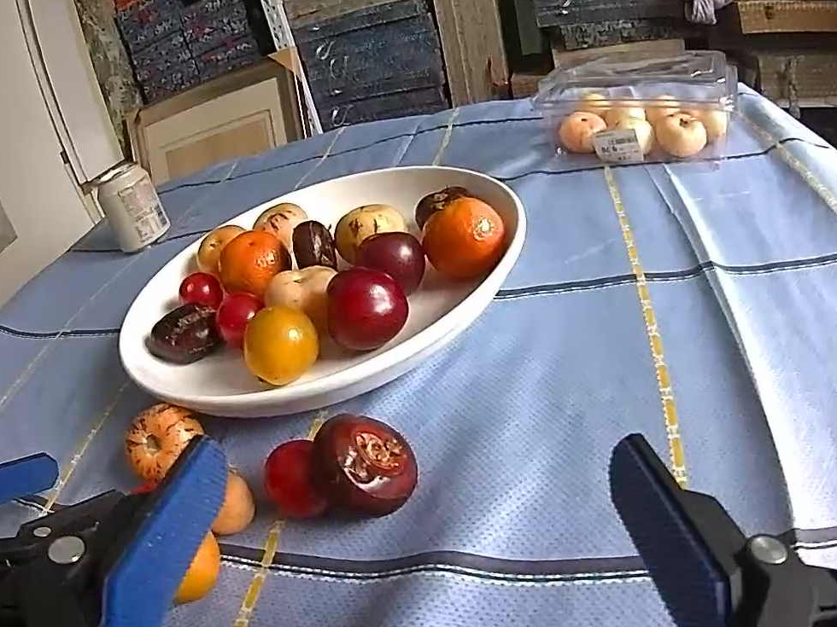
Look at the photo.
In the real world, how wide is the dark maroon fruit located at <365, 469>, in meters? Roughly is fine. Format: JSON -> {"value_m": 0.04}
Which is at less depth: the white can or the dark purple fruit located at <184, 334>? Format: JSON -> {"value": "dark purple fruit"}
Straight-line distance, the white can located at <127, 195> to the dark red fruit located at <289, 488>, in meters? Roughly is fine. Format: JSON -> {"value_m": 0.44}
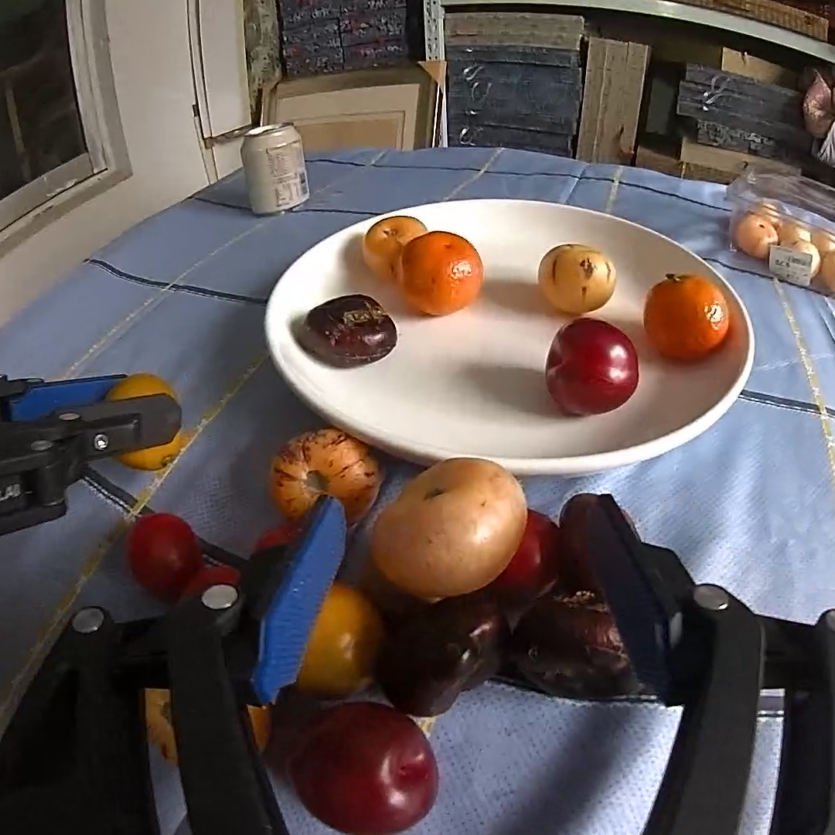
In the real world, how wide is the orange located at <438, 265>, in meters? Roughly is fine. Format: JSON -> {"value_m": 0.05}
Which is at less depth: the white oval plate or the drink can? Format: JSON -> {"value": "white oval plate"}
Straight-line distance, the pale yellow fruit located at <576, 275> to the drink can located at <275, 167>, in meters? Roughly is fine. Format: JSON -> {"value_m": 0.34}
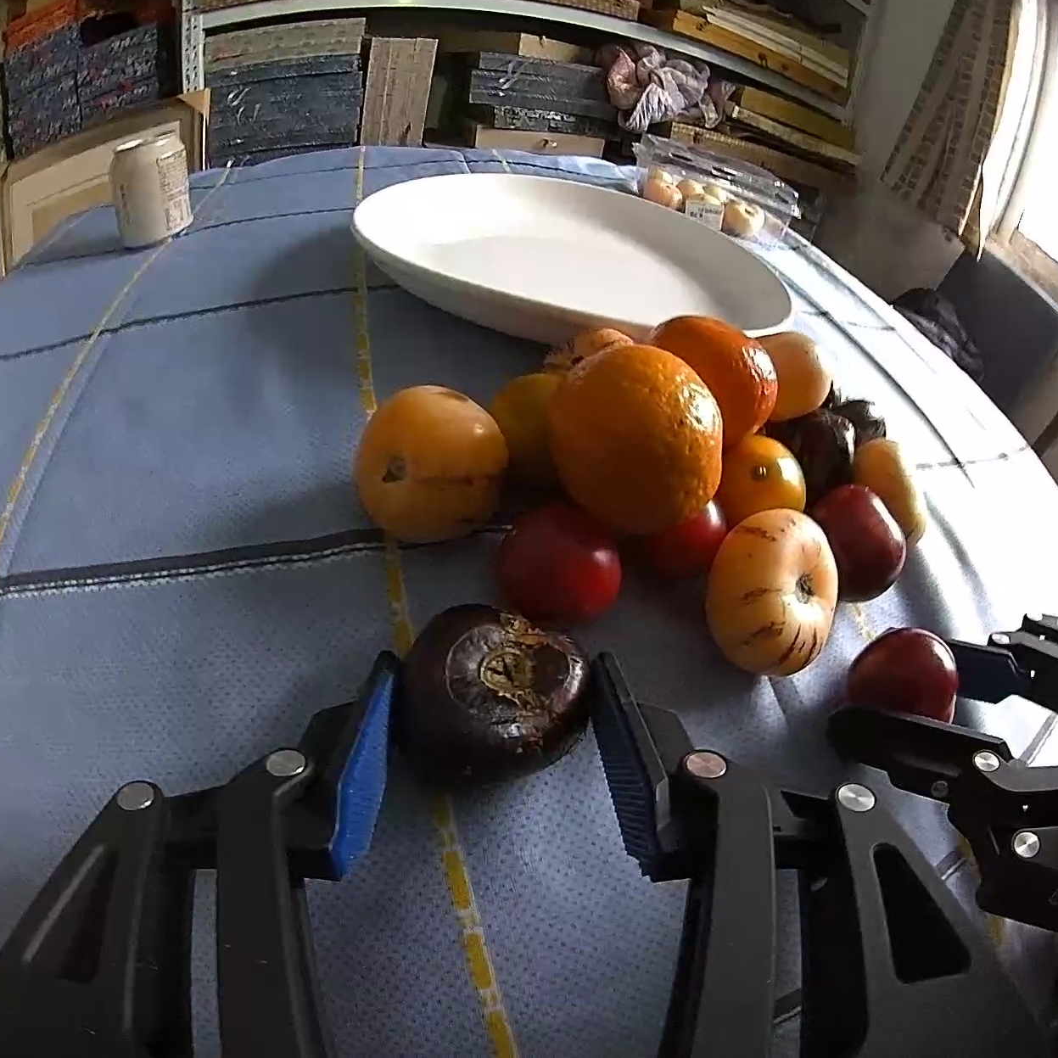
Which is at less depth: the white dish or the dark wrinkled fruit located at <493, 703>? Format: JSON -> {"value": "dark wrinkled fruit"}
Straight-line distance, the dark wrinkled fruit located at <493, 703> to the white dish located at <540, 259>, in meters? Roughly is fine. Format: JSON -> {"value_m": 0.27}
